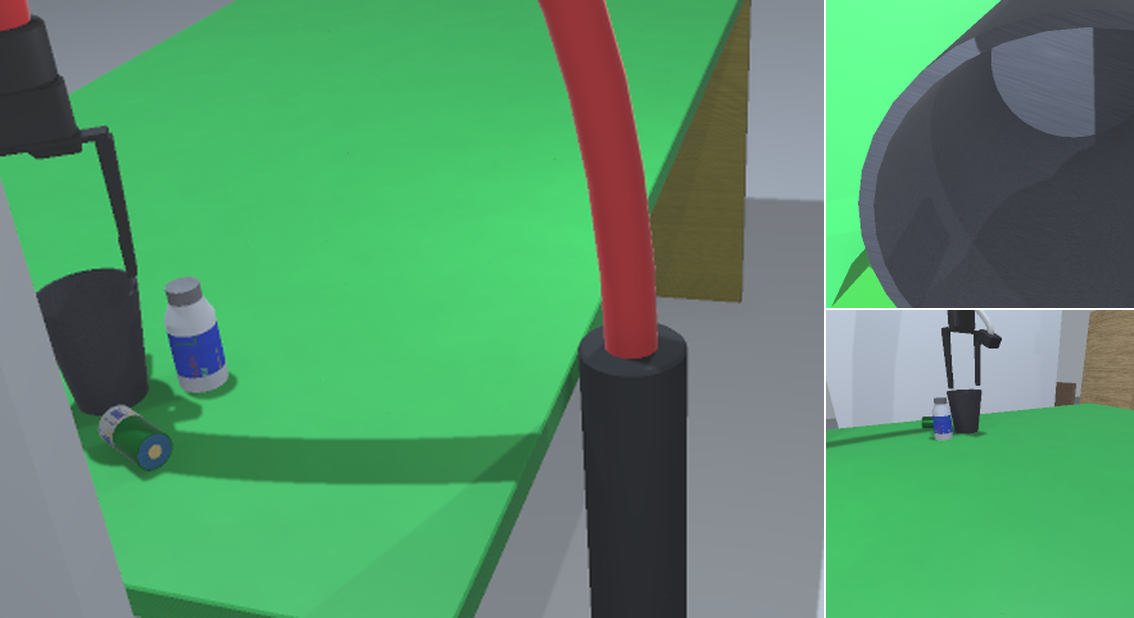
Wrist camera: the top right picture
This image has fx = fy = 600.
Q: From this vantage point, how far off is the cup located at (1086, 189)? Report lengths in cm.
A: 19.5 centimeters
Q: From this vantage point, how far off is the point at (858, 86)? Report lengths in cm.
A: 22.5 centimeters
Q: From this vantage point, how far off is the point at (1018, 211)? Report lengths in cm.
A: 18.3 centimeters
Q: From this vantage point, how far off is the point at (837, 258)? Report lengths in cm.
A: 26.5 centimeters
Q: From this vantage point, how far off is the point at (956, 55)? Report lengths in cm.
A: 10.4 centimeters
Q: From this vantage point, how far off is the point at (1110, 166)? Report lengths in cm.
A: 20.0 centimeters
